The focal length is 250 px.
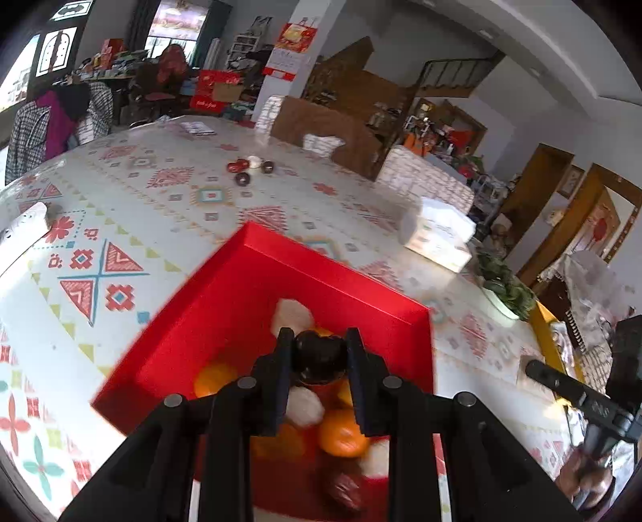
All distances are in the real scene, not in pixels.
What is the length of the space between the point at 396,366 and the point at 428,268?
24.5 centimetres

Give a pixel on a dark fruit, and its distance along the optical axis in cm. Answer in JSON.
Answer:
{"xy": [319, 357], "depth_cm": 9.9}

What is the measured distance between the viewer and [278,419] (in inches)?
2.51

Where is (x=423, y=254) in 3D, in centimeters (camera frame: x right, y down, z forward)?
(19.4, -2.9, 43.2)

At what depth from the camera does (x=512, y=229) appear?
8.980 feet

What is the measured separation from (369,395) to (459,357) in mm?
281

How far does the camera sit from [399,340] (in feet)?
0.845

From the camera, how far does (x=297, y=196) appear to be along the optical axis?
1.378 ft

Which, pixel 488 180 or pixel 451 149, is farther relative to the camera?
pixel 488 180

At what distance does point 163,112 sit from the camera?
216.7 centimetres

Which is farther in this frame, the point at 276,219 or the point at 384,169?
the point at 384,169

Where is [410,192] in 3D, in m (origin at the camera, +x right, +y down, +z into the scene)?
(0.345, -0.294, 0.862)

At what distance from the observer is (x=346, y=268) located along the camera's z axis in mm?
259

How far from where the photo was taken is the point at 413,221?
422 mm

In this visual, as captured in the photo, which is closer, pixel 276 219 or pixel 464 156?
pixel 276 219

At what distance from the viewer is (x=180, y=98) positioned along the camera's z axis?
2245mm

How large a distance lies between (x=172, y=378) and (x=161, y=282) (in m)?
0.097

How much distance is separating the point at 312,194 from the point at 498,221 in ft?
12.840
